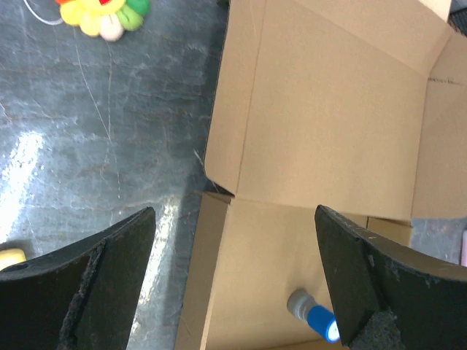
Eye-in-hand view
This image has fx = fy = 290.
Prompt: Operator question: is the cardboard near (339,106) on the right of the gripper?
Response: Yes.

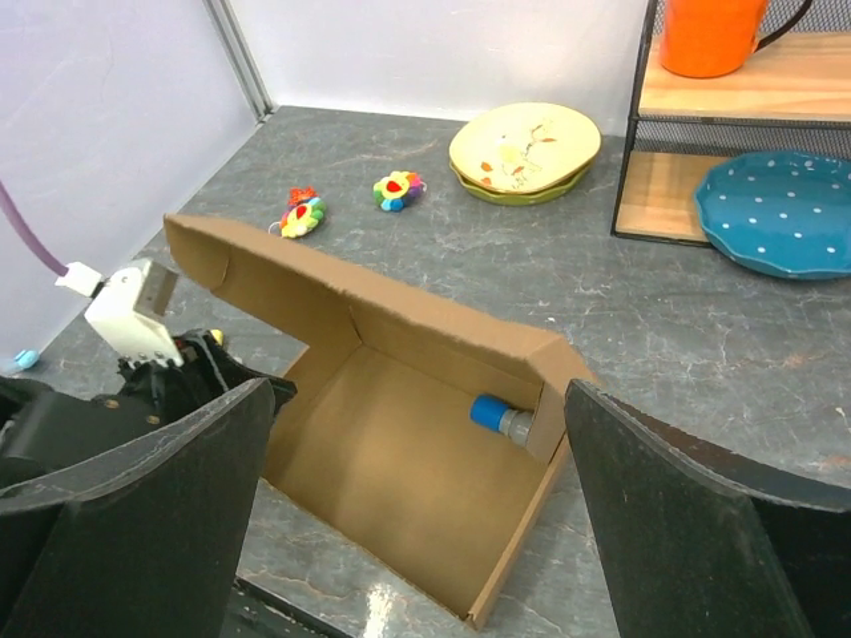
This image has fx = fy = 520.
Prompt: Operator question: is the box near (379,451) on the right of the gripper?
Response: No.

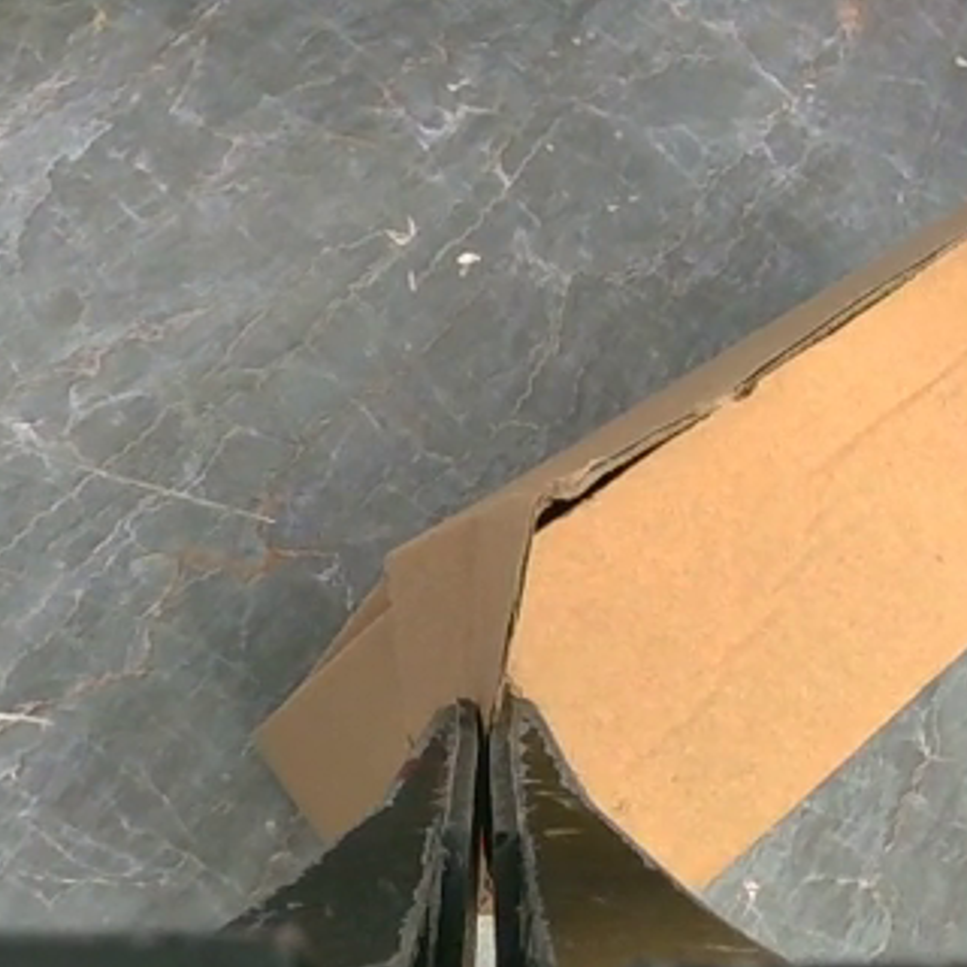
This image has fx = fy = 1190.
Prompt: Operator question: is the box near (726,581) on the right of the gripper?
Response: Yes.

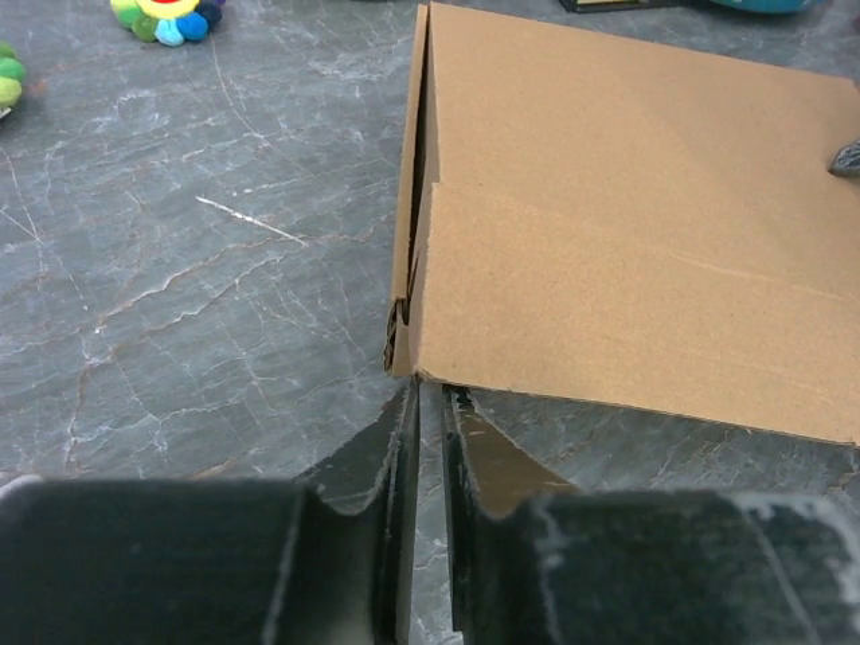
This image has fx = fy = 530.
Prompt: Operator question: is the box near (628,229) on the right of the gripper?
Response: Yes.

